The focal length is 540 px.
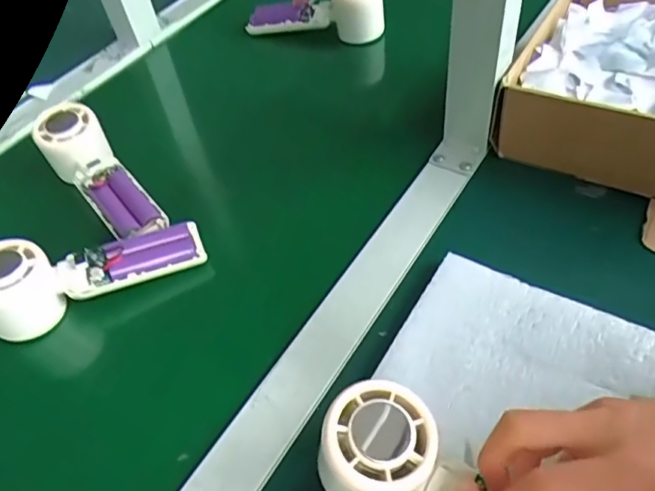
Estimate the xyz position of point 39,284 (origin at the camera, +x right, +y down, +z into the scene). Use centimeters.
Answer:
(-20.8, 2.8, 39.3)

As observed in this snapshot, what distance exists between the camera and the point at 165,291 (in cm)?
44.4

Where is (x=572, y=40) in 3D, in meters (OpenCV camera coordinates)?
(0.209, -0.175, 0.463)

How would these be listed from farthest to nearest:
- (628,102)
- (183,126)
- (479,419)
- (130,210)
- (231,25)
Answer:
1. (183,126)
2. (231,25)
3. (130,210)
4. (628,102)
5. (479,419)

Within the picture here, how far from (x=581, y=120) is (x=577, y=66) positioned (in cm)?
6.5

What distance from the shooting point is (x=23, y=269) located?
38.4cm

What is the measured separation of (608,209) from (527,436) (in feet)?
0.809

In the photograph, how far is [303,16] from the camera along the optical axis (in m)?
0.631

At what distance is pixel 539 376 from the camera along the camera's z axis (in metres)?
0.334

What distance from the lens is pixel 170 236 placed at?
0.435m

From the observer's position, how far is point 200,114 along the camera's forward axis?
75.0cm

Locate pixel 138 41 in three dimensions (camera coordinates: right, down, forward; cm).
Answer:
(-22.8, -24.7, 65.9)

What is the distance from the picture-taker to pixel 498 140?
46.2 cm

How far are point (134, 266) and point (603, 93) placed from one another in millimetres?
384

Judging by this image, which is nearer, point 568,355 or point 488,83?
point 568,355

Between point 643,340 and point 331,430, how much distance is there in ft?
0.688

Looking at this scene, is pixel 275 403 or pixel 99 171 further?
pixel 99 171

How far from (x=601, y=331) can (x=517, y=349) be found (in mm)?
54

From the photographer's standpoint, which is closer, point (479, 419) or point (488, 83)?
point (479, 419)

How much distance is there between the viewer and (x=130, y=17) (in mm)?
638

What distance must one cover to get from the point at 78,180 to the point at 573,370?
422 millimetres

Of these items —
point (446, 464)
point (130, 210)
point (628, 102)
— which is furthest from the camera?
point (130, 210)

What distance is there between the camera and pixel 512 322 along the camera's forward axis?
35.8 cm
